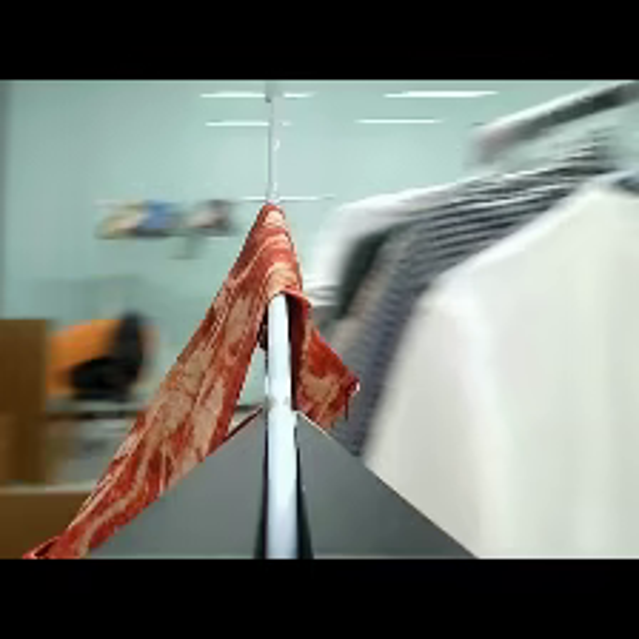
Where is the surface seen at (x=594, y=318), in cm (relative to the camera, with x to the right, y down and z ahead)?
(36.3, -4.0, 74.8)

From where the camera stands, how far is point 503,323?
74.6cm

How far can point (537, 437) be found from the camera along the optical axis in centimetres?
72.8

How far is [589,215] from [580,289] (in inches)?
3.64

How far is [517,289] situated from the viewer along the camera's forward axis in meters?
0.753

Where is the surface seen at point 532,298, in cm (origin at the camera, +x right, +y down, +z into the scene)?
(29.3, -6.3, 75.2)

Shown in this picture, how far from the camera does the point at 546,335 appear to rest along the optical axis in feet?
2.442

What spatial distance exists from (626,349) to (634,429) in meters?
0.090

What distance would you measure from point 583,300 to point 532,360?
0.308 feet

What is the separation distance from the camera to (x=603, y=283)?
2.475 ft

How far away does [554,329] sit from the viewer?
2.446 ft

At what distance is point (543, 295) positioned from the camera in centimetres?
75.2

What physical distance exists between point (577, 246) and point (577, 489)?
0.277 metres

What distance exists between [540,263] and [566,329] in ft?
0.267

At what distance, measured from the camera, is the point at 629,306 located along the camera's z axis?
2.461 feet

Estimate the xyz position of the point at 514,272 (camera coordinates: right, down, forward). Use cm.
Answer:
(27.6, -9.3, 75.8)

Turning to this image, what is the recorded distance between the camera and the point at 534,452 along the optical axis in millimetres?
725

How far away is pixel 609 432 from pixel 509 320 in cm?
16.3
